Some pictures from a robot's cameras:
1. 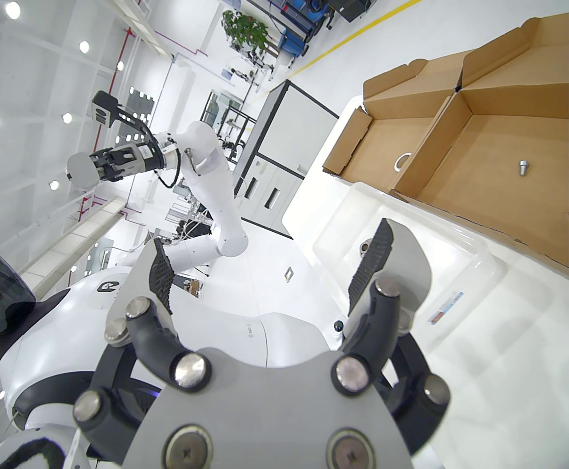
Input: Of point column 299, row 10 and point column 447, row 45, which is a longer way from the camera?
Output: point column 299, row 10
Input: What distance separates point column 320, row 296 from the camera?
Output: 1.70 m
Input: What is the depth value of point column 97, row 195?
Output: 5.70 m
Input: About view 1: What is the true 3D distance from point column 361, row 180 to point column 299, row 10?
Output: 4.69 m
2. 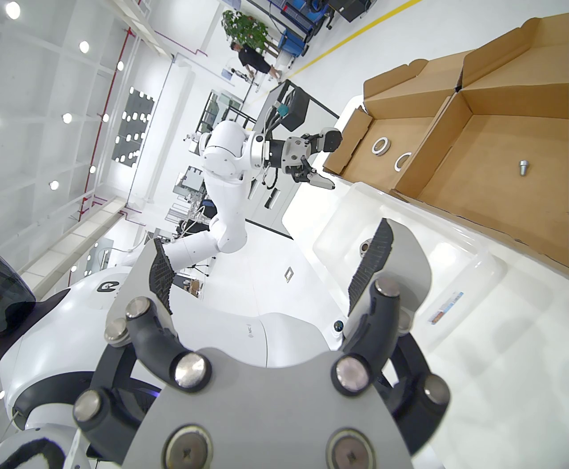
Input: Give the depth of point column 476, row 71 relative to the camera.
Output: 0.34 m
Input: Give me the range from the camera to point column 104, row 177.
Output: 5.57 m
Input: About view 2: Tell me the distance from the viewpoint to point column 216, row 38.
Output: 4.47 m
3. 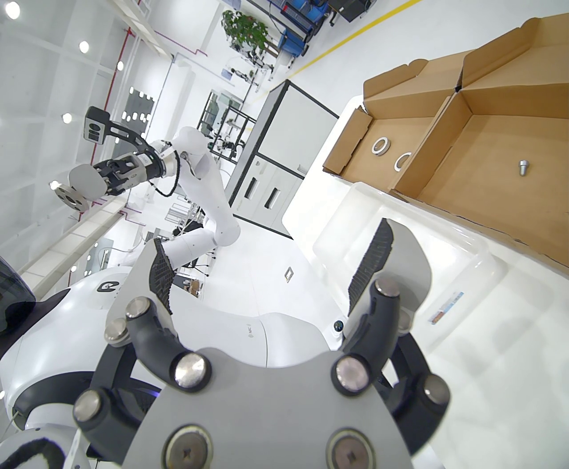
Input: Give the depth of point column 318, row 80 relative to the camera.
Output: 3.19 m
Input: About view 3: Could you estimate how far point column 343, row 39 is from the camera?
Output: 2.84 m
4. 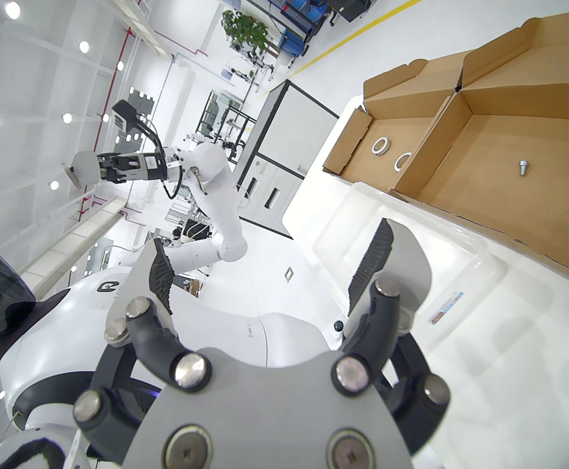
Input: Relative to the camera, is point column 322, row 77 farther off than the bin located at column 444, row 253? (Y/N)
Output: Y
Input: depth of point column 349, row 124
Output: 0.66 m
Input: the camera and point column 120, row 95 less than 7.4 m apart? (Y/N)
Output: Y
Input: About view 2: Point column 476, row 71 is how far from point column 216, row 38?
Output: 5.92 m
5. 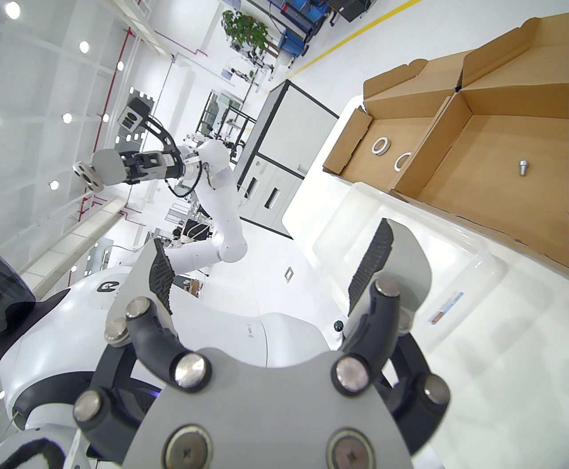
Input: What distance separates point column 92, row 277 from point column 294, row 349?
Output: 0.44 m
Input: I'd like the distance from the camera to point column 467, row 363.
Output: 0.27 m
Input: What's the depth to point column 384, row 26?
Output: 2.06 m
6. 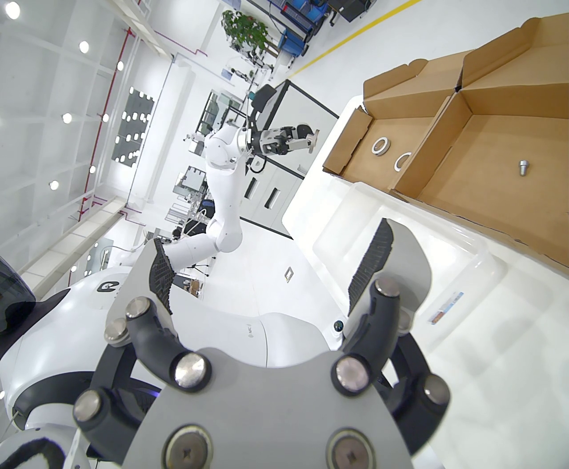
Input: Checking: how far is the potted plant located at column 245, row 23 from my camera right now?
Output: 3.11 m
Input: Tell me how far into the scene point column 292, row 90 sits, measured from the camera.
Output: 0.94 m
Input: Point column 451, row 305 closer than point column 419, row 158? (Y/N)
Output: Y
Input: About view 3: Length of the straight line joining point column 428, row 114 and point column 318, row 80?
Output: 3.42 m
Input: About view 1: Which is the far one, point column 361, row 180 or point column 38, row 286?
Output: point column 38, row 286
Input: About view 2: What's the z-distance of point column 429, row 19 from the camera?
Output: 1.50 m
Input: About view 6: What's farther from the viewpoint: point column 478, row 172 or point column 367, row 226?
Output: point column 367, row 226
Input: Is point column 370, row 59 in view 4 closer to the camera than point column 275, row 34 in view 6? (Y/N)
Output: Y
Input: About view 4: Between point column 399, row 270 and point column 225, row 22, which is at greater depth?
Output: point column 225, row 22
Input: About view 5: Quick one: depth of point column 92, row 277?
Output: 0.42 m
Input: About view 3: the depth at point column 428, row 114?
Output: 0.47 m
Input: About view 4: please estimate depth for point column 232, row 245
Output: 0.65 m
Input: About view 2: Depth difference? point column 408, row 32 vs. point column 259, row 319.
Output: 1.13 m
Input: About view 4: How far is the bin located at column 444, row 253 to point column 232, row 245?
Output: 0.52 m
